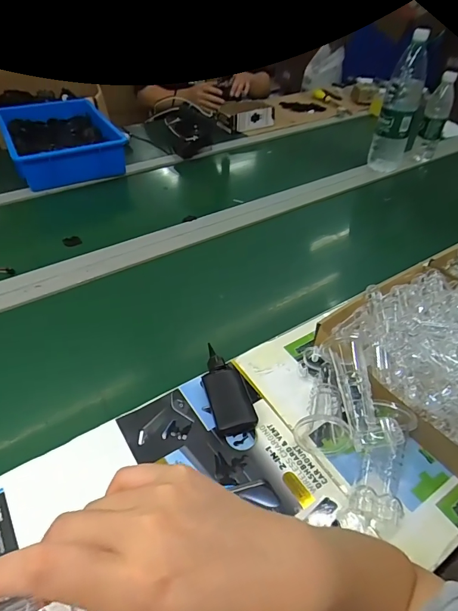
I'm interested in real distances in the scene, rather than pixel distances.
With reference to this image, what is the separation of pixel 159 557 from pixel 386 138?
3.865ft

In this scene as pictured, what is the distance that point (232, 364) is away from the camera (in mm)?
588

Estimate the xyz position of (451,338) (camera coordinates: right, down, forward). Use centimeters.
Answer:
(30.4, 4.4, 53.2)

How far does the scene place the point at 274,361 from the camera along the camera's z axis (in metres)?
0.592

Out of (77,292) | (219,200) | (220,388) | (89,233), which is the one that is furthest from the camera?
(219,200)

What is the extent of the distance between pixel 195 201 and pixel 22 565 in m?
1.388

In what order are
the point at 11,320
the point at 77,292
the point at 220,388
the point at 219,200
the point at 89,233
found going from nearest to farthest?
1. the point at 220,388
2. the point at 11,320
3. the point at 77,292
4. the point at 89,233
5. the point at 219,200

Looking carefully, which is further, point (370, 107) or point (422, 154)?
point (370, 107)

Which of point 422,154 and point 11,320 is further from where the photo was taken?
point 422,154

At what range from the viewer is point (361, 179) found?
1064 millimetres

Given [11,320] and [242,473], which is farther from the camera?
[11,320]

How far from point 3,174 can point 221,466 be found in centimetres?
116.2

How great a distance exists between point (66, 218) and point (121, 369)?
0.489 meters

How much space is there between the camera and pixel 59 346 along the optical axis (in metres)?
0.876

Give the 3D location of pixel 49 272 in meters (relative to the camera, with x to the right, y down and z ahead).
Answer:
(-0.345, -0.062, 0.748)

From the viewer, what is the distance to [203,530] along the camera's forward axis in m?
0.181

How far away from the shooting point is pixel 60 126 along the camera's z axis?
1.215 meters

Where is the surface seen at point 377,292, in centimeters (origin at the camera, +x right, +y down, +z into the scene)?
(23.2, -2.0, 61.0)

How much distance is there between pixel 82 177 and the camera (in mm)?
1016

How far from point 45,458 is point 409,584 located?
15.71 inches

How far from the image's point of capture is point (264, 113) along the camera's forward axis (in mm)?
1337

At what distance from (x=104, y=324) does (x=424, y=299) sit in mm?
679

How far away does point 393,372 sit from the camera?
1.724 feet
